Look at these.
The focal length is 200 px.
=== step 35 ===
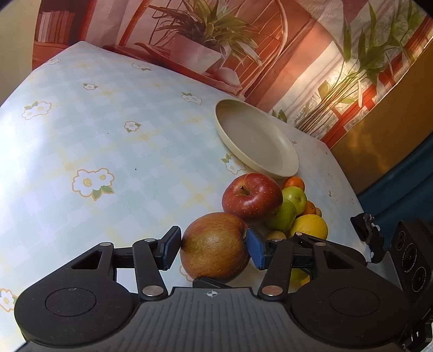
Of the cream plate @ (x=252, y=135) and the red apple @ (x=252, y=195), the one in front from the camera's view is the red apple.
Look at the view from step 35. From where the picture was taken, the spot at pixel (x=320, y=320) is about 1.6 inches away.
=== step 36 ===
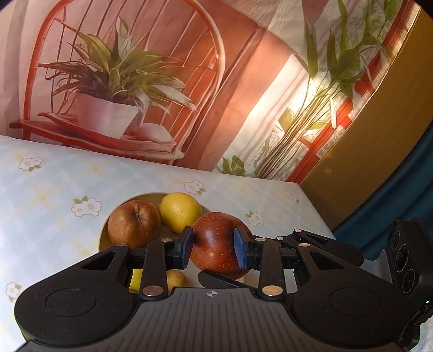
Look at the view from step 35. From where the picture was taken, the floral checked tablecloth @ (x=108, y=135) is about 8.7 inches away.
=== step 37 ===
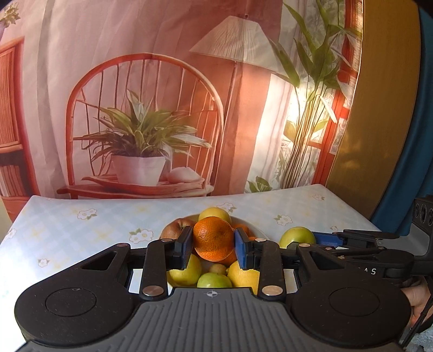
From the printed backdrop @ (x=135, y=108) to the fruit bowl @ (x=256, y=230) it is 14.4 inches.
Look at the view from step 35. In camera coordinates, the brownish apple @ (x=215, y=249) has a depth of 5.3 inches.
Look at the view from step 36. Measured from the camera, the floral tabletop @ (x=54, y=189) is 9.0 inches away.
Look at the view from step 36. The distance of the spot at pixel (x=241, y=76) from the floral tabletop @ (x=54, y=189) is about 16.0 inches.
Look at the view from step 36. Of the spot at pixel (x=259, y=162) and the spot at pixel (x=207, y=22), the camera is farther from the spot at pixel (x=259, y=162).
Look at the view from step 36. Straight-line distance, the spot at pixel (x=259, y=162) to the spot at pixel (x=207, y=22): 16.9 inches.
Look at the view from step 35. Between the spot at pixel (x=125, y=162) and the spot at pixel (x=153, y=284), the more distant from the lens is the spot at pixel (x=125, y=162).
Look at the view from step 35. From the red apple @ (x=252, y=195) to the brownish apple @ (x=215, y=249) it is 3.5 inches.
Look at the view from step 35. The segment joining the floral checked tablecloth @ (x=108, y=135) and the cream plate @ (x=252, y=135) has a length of 10.4 inches.
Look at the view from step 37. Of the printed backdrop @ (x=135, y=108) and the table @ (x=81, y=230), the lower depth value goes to the table.
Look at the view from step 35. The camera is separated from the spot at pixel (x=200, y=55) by 18.6 inches.
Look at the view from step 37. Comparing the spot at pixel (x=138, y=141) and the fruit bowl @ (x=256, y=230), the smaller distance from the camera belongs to the fruit bowl @ (x=256, y=230).
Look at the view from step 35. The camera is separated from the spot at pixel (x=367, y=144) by 27.7 inches.
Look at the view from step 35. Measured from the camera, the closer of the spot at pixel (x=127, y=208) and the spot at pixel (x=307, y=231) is the spot at pixel (x=127, y=208).
